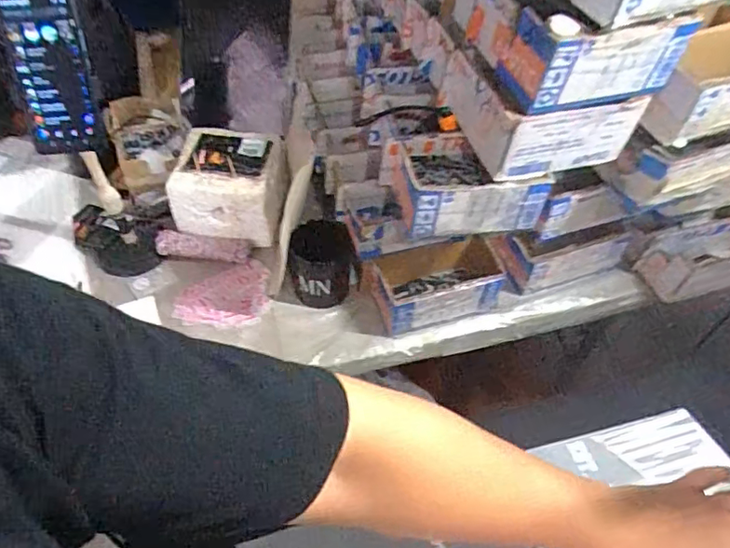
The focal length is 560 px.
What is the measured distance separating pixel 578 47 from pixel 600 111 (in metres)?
0.095

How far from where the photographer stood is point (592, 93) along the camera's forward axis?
54.9 cm

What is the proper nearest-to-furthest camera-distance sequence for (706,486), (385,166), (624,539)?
(624,539)
(706,486)
(385,166)

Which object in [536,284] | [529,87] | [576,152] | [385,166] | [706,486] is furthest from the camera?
[536,284]

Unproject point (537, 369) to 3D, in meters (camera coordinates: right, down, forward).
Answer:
(0.258, 0.145, 0.855)

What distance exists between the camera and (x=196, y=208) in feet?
2.638

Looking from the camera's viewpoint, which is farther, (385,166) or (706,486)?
(385,166)

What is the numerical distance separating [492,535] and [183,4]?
4.324ft

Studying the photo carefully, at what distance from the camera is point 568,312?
812 mm

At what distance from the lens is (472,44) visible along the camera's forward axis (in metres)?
0.614

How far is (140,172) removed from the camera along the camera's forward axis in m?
0.914

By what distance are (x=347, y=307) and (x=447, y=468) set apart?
455 millimetres

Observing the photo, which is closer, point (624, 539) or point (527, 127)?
point (624, 539)

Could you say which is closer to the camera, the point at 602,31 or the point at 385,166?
the point at 602,31

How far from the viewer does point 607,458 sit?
526 millimetres

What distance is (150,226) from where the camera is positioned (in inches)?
33.58

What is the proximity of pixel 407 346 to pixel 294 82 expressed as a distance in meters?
0.506

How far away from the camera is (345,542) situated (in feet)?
1.524

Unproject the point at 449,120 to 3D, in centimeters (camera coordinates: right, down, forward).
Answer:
(9.7, -17.7, 66.9)

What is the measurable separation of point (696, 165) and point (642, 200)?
0.209ft

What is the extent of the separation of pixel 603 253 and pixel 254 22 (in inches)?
36.94

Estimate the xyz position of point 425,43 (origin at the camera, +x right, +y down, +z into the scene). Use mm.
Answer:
(70, -270, 677)

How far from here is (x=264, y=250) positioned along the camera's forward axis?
860 millimetres
